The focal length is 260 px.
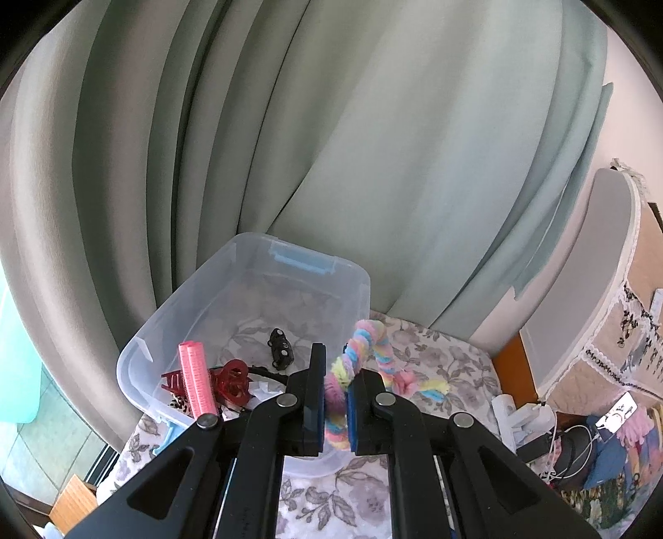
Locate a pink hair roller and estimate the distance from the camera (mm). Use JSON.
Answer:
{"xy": [197, 384], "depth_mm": 177}

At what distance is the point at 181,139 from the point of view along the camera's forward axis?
22.4 centimetres

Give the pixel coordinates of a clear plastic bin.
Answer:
(356,286)

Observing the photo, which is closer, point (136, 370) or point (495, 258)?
point (136, 370)

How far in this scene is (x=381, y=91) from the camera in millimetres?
251

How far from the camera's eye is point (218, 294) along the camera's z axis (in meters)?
0.344

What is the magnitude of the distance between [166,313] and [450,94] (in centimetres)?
44.1

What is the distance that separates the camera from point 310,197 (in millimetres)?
369

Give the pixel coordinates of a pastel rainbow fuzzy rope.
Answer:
(365, 353)

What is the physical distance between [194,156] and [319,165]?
17.0 centimetres

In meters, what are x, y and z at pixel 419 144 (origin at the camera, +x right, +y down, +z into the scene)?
(0.129, -0.198, 0.305)

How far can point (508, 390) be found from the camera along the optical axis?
429 millimetres

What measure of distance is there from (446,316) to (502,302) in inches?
5.87

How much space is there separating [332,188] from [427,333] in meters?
0.374

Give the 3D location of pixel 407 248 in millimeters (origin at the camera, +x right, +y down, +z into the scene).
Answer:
(139, -62, 429)

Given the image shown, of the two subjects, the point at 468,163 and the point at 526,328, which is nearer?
the point at 468,163

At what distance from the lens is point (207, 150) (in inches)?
9.58

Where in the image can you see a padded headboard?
(601, 269)

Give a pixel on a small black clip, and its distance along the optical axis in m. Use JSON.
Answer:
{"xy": [280, 348], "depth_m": 0.379}

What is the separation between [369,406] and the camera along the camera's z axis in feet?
0.259

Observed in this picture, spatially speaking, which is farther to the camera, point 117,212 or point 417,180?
point 417,180

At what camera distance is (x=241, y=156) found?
0.332 metres
